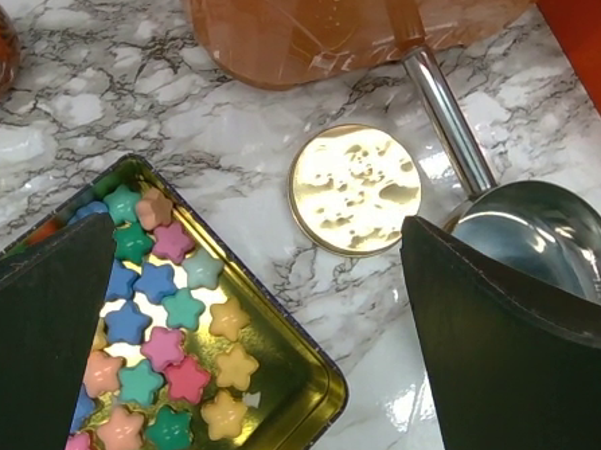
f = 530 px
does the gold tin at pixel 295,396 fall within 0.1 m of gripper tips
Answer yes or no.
No.

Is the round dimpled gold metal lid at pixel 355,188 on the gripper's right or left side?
Right.

